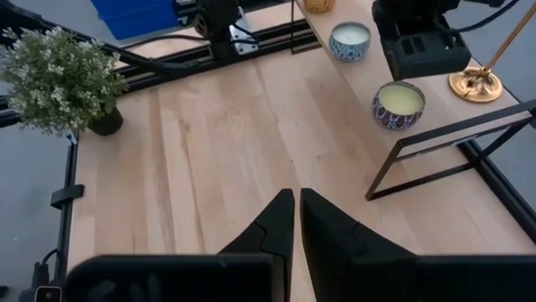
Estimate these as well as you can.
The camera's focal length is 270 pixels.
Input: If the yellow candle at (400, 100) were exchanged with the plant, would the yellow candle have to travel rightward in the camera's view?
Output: No.
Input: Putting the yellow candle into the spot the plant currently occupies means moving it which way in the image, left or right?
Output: Left.
